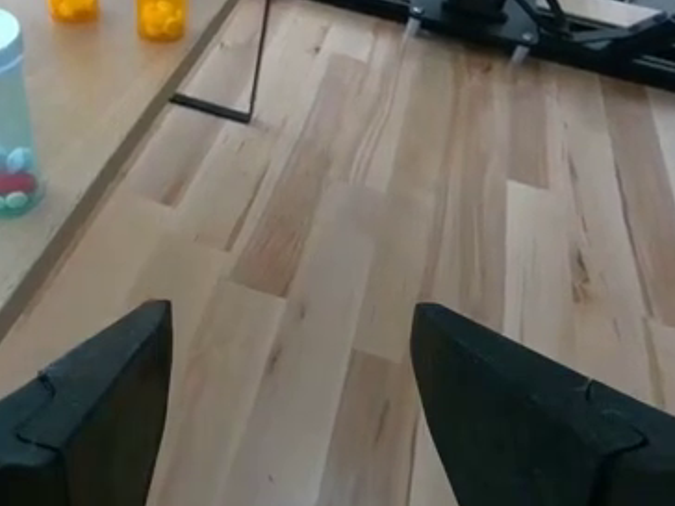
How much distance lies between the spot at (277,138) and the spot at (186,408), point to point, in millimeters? It comes to 234 mm.
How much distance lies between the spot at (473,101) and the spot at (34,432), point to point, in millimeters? It comes to 536 mm.
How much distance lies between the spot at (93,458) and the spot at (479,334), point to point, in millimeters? It comes to 59 mm.
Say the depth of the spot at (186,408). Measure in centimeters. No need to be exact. The depth is 31 cm.
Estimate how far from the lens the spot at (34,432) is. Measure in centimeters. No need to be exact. Approximately 6 cm.
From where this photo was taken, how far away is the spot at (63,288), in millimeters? Roughly 336 mm from the viewpoint.
